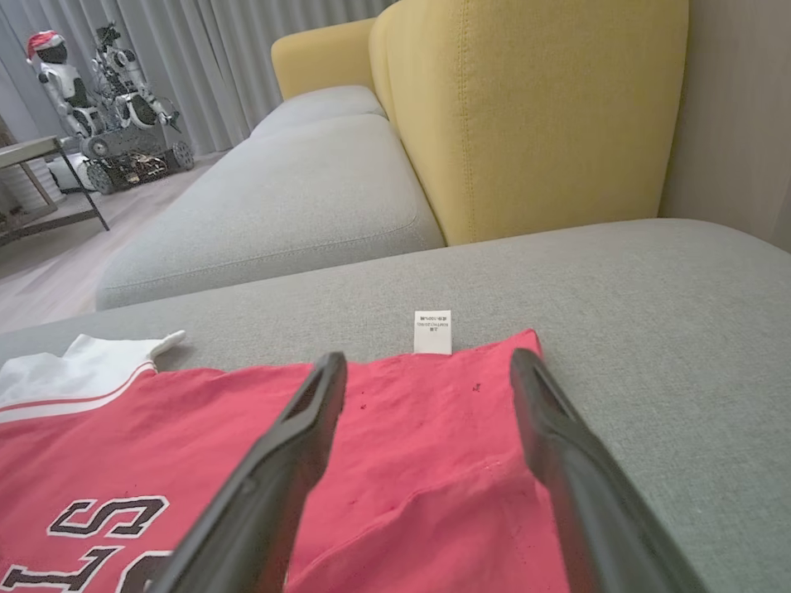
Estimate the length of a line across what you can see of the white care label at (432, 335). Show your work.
True size ~ 3.2 cm
Opposite edges: (432, 310), (432, 353)
Size in the image = 353 - 310 = 43 px
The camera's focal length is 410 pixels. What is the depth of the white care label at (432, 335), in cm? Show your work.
Depth = focal length * true size / size in the image = 410 * 3.2 / 43 = 30.5 cm
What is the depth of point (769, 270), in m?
0.33
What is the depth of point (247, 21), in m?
2.91
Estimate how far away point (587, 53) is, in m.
0.45
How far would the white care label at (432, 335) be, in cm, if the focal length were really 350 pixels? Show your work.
Depth = focal length * true size / size in the image = 350 * 3.2 / 43 = 26.0 cm
